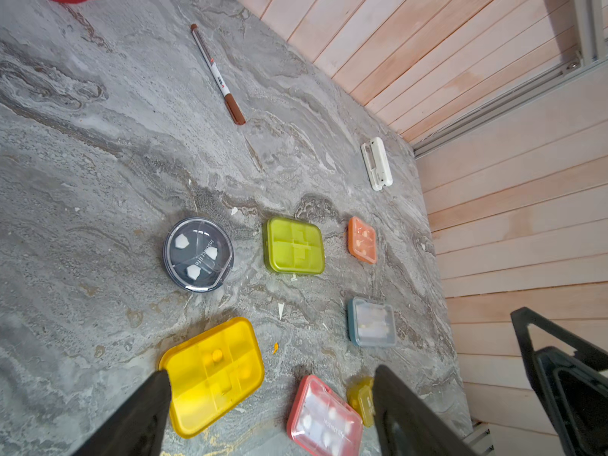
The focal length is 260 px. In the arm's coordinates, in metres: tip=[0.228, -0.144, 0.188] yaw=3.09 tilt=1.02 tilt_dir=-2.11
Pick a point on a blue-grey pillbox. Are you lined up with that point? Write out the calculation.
Blue-grey pillbox: pixel (371, 322)
Where the gripper would land if lowered vertically: (151, 359)
Error right in the image ≈ 0.307 m
Error up in the image ≈ 0.039 m
Image right, in the arm's axes = (cos(yaw), sin(yaw)) = (cos(3.09), sin(3.09)) = (-0.999, 0.052)
Image up, in the arm's axes = (-sin(yaw), cos(yaw)) = (-0.052, -0.999)
Move = error right × image right + error up × image up = 0.307 × (-0.999, 0.052) + 0.039 × (-0.052, -0.999) = (-0.309, -0.023) m
Target = tip + move = (0.228, -0.144) + (-0.309, -0.023) = (-0.081, -0.167) m
Length of the move = √((-0.309)² + (-0.023)²) = 0.310 m
Lined up (within 0.02 m)? 0.310 ≥ 0.02, so no
